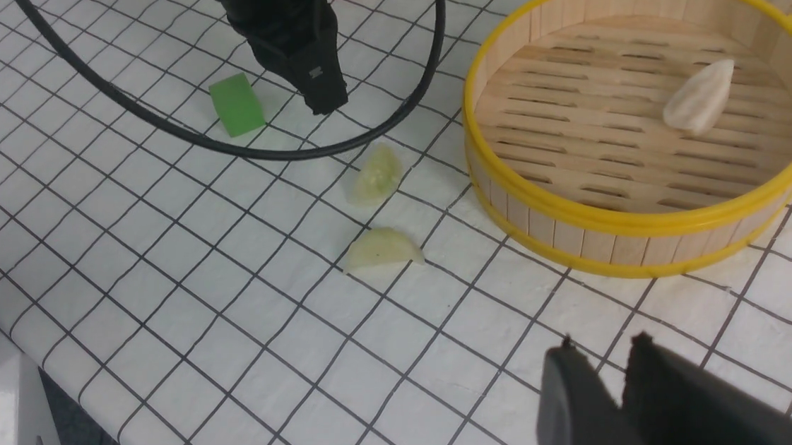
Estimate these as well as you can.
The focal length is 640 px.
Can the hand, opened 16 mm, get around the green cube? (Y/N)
N
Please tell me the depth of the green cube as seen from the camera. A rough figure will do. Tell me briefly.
Approximately 561 mm.
